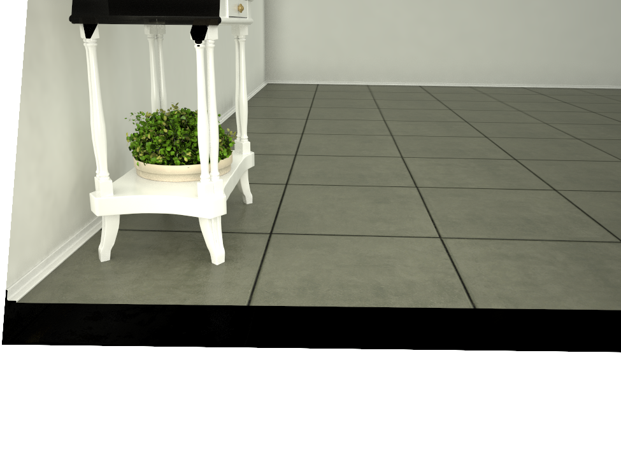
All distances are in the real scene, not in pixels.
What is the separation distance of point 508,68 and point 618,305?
5.57 m

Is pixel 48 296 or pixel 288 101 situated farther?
pixel 288 101

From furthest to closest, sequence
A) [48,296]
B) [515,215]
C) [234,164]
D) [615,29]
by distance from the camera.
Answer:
[615,29], [515,215], [234,164], [48,296]

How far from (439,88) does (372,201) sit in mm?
4428

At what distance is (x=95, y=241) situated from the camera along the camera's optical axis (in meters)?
1.88

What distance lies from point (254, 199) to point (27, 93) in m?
1.00

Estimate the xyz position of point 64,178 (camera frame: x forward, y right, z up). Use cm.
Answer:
(176, -77, 17)

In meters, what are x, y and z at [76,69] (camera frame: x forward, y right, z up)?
(1.79, -0.76, 0.53)

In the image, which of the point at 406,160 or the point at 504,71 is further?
the point at 504,71

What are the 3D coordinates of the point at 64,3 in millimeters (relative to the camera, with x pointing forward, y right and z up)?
(1683, -762, 706)

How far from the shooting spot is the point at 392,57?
21.1 ft

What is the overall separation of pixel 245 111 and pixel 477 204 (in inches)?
39.6

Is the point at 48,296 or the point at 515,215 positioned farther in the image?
the point at 515,215

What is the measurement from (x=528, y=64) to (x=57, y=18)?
5943 millimetres

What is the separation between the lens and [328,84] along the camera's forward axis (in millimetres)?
6553

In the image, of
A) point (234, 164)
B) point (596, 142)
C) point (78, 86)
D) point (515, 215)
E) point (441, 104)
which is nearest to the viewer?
point (78, 86)

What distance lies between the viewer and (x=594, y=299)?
1525 mm

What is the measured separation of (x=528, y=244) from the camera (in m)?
1.89

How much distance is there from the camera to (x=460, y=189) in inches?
97.6

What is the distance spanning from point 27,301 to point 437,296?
1.08 meters

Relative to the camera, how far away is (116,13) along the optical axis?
5.24ft

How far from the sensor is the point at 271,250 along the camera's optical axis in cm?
182

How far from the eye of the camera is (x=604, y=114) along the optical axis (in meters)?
4.58
